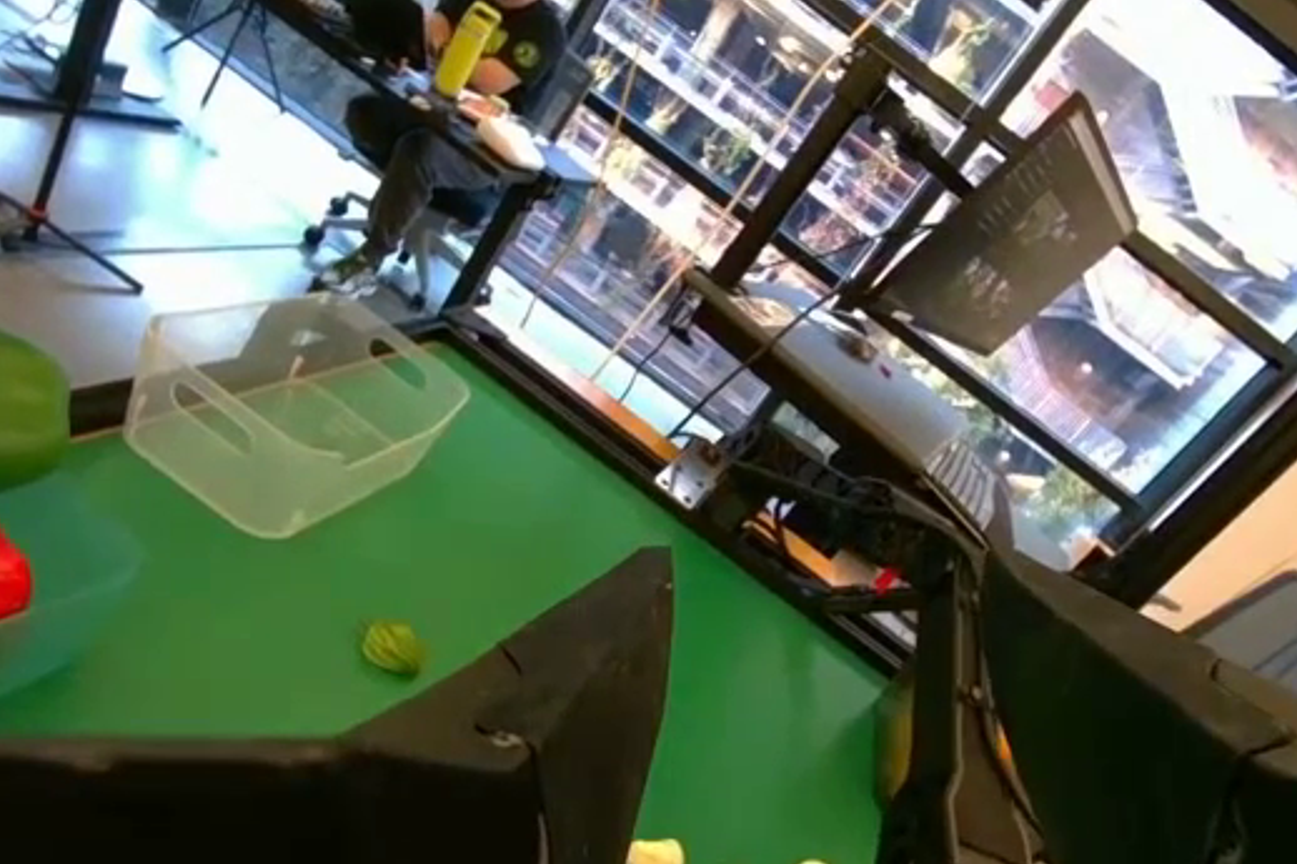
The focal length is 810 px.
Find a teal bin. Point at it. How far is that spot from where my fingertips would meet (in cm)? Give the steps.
Where the fingertips would meet: pixel (814, 598), depth ≈ 11.0 cm
Teal bin: pixel (83, 552), depth ≈ 36.1 cm
Ahead = object depth − fingertip depth = 36.1 − 11.0 = 25.1 cm
Right of the fingertips ≈ -30.5 cm
Down from the fingertips ≈ 2.4 cm
Total distance = √(ahead² + right² + down²) = √(25.1² + (-30.5)² + 2.4²) = 39.6 cm
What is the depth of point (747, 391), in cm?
126.5
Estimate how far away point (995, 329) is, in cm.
152.1
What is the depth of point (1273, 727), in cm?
6.0
